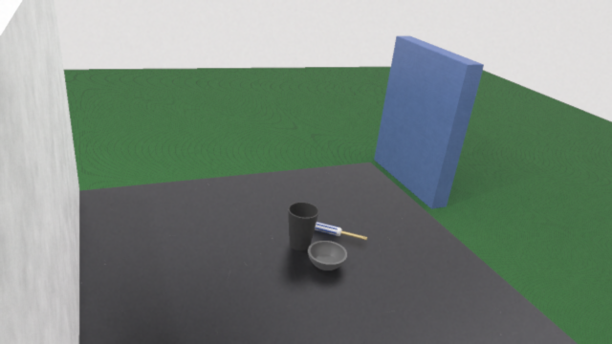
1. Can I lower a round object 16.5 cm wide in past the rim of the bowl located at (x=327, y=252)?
No
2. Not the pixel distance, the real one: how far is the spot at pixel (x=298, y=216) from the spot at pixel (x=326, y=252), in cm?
10.9
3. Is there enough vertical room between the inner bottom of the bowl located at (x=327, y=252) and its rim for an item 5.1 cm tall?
No
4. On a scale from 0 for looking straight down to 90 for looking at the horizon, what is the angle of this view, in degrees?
63
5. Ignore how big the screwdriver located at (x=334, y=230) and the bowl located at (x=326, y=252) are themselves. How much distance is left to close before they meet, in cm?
6.9
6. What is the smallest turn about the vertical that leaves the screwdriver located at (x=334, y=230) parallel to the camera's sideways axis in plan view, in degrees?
17
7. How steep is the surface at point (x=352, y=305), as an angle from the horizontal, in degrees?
0
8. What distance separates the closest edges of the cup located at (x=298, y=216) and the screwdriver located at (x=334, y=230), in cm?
4.2
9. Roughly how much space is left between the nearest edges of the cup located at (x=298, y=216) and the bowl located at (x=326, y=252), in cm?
1.6
